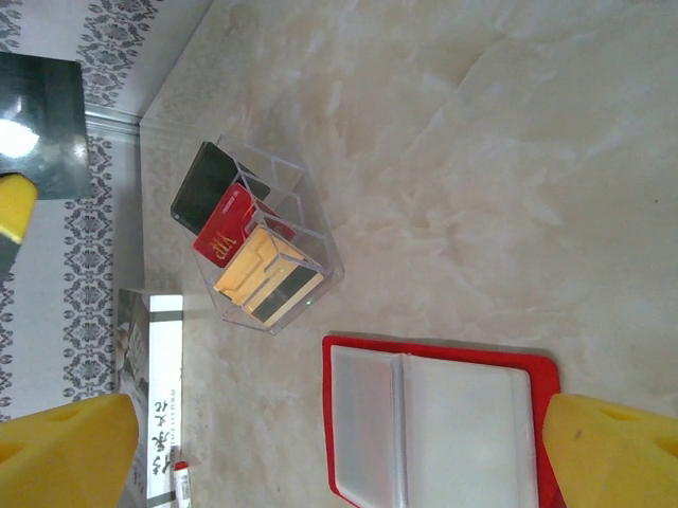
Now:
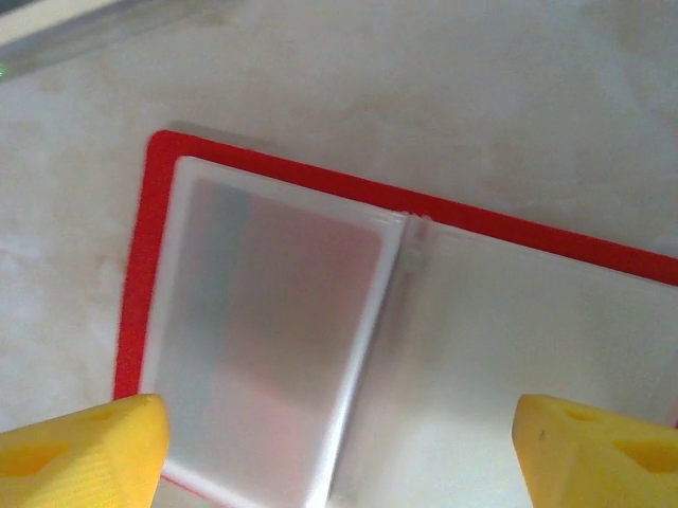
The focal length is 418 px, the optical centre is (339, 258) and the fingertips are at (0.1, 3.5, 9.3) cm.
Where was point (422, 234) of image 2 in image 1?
[407, 361]
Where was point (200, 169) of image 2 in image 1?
[337, 349]
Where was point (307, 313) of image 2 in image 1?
[376, 407]
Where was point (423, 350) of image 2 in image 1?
[420, 418]
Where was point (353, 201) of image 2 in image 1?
[382, 352]
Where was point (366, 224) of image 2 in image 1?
[385, 361]
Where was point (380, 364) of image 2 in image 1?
[408, 428]
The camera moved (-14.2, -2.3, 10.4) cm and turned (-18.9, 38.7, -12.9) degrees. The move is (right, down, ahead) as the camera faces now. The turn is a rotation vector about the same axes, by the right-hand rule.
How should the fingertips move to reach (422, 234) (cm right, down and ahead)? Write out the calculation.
Same point in image 1: (407, 361)
Lens distortion: small
Corrected for the turn = (407, 361) rotated by (18.9, -38.7, 12.9) degrees = (93, 199)
Parallax in x = 93 - 422 = -329 px
Pixels from centre = 93 - 339 = -246 px
Depth = (focal length · move right - pixels from centre · move ahead) / parallax = (418 · (-14.2) - (-246) · 10.4) / (-329) = (-5935.6 - (-2558.4)) / (-329) = -3377.2 / (-329) = 10.3 cm
Right of the camera = (x - centre x) · depth / focal length = (422 - 339) · 10.3 / 418 = 2.0 cm
Down from the camera = (y - centre y) · depth / focal length = (234 - 258) · 10.3 / 418 = -0.6 cm
Offset = (right, down, depth) - fingertips = (2.0, -0.6, 10.3) - (0.1, 3.5, 9.3) = (1.9, -4.1, 1.0) cm
Is that point where the fingertips would close? no
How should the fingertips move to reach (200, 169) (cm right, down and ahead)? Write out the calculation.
Same point in image 1: (337, 349)
Lens distortion: small
Corrected for the turn = (337, 349) rotated by (18.9, -38.7, 12.9) degrees = (-7, 167)
Parallax in x = -7 - 200 = -207 px
Pixels from centre = -7 - 339 = -346 px
Depth = (focal length · move right - pixels from centre · move ahead) / parallax = (418 · (-14.2) - (-346) · 10.4) / (-207) = (-5935.6 - (-3598.4)) / (-207) = -2337.2 / (-207) = 11.3 cm
Right of the camera = (x - centre x) · depth / focal length = (200 - 339) · 11.3 / 418 = -3.8 cm
Down from the camera = (y - centre y) · depth / focal length = (169 - 258) · 11.3 / 418 = -2.4 cm
Offset = (right, down, depth) - fingertips = (-3.8, -2.4, 11.3) - (0.1, 3.5, 9.3) = (-3.9, -5.9, 2.0) cm
Is that point where the fingertips would close? no
